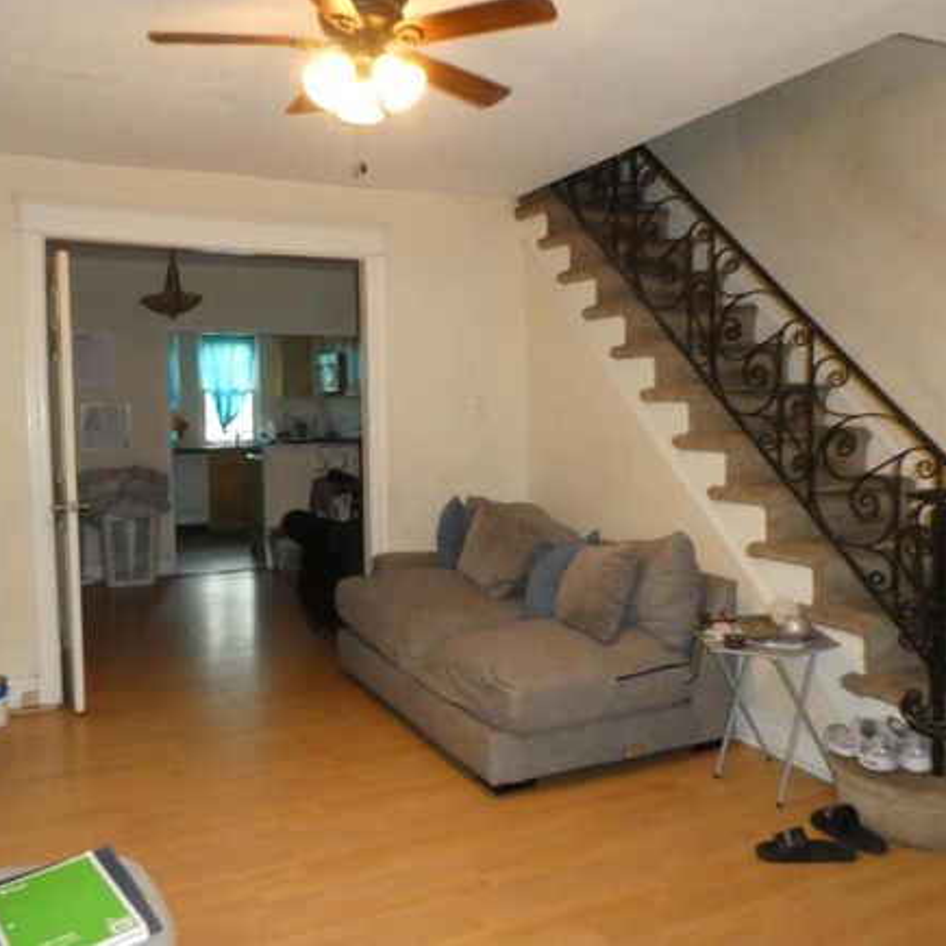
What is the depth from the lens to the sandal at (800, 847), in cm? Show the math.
Edges: (755, 849), (854, 849)
Actual span across the view ≈ 29.6 cm
Span in the image = 854 − 755 = 99 px
Focal length ≈ 900 px
Depth = focal length × actual span / span in the image = 900 × 29.6 / 99 = 269.1 cm
